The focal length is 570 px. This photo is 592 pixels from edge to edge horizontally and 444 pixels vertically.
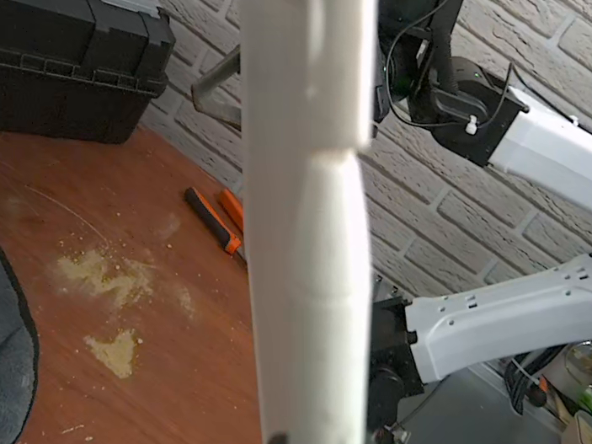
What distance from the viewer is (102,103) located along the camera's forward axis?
0.712 m

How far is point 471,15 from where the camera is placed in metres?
0.696

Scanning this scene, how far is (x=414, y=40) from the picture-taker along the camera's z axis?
43.2 centimetres

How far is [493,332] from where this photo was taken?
0.532 m

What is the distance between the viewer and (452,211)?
81.7 cm

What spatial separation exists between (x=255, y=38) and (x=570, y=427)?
2.832 feet

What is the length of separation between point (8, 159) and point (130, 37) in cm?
18.7

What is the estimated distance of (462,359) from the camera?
54.3cm

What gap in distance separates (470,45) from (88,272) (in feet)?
1.713

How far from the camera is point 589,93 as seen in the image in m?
0.693

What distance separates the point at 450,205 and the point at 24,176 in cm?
55.1

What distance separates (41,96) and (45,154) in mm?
66

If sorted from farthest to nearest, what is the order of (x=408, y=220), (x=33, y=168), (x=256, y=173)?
(x=408, y=220) → (x=33, y=168) → (x=256, y=173)

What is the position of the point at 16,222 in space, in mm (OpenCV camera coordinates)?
(-283, -5, 602)

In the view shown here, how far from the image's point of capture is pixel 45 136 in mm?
714

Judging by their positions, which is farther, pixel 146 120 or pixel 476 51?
pixel 146 120

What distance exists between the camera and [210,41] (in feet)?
2.685

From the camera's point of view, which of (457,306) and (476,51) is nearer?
(457,306)

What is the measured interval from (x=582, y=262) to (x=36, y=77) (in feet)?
1.983

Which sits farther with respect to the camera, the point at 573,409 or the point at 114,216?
the point at 573,409

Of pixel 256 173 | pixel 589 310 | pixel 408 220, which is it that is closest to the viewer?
pixel 256 173

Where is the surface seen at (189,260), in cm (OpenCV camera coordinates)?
(-12.5, 3.8, 69.8)

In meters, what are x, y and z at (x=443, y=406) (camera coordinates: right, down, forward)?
(0.188, 0.210, 0.747)
